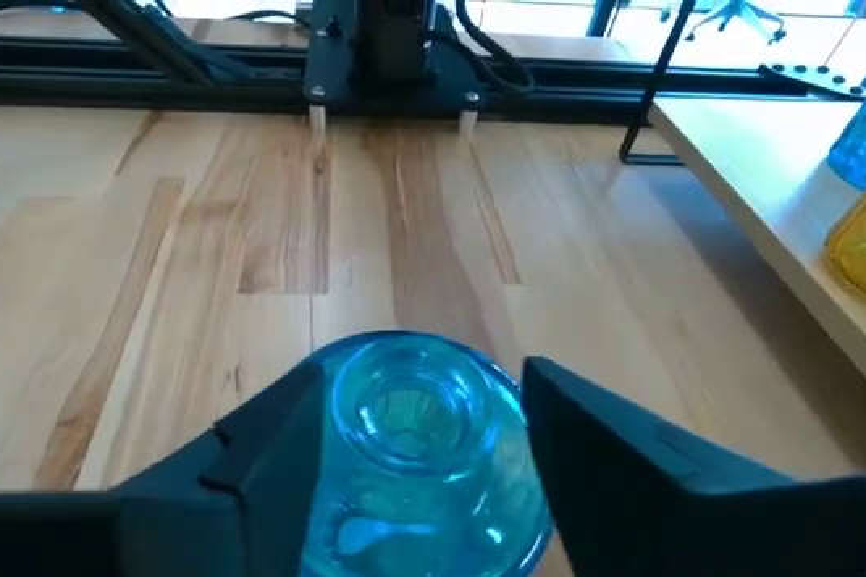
The forward offset of the blue vase @ [855, 155] from the gripper's fingertips along the tool axis is 18.1 centimeters.
Measured in the wrist cam image, the blue vase @ [855, 155]'s vertical distance from the end effector's aim line is 2.7 centimeters up.
In this image, the blue vase @ [855, 155] sits on the gripper's right.
